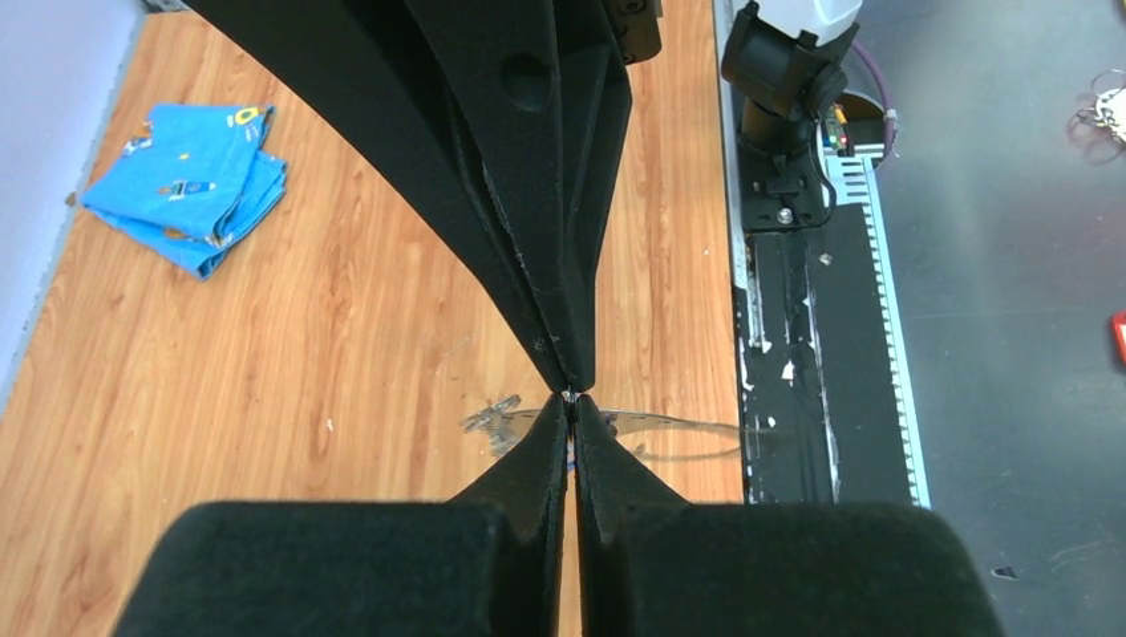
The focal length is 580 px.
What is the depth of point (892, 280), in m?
0.48
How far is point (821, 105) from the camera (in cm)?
41.8
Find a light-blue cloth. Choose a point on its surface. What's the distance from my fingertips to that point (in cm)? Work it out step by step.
Where the fingertips would meet: at (570, 395), depth: about 14.9 cm
Light-blue cloth: at (189, 189), depth: about 59.4 cm
Ahead = object depth - fingertip depth = 59.4 - 14.9 = 44.5 cm
Right of the fingertips: about -40.1 cm
Down from the fingertips: about -16.0 cm
Straight-line distance = sqrt(ahead^2 + right^2 + down^2) = sqrt(44.5^2 + (-40.1)^2 + (-16.0)^2) = 62.0 cm
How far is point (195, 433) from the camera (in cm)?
52.4
